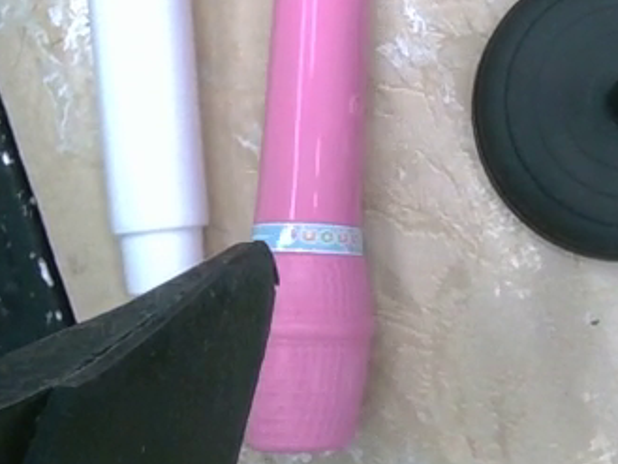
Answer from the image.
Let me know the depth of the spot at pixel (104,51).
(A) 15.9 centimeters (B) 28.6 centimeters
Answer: (B)
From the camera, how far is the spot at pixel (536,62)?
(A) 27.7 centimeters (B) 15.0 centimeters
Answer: (A)
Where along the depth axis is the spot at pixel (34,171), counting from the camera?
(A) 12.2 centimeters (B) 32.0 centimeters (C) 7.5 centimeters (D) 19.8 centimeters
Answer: (B)
